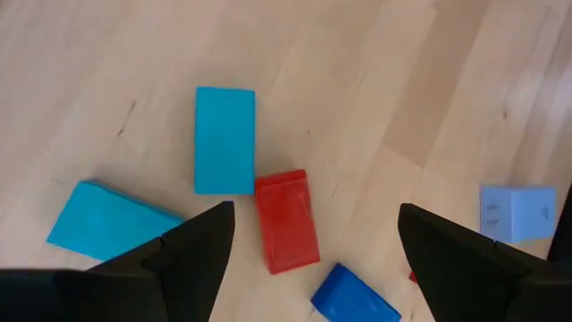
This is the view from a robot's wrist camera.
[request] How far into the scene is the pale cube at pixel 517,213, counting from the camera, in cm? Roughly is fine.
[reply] It's roughly 24 centimeters from the lens.
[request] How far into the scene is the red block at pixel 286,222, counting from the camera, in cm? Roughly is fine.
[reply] It's roughly 19 centimeters from the lens.
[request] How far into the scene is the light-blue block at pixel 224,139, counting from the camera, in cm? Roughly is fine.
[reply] It's roughly 17 centimeters from the lens.
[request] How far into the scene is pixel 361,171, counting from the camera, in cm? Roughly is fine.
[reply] It's roughly 22 centimeters from the lens.
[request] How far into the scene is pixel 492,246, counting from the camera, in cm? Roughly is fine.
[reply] It's roughly 7 centimeters from the lens.
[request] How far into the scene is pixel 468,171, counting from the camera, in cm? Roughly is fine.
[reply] It's roughly 26 centimeters from the lens.
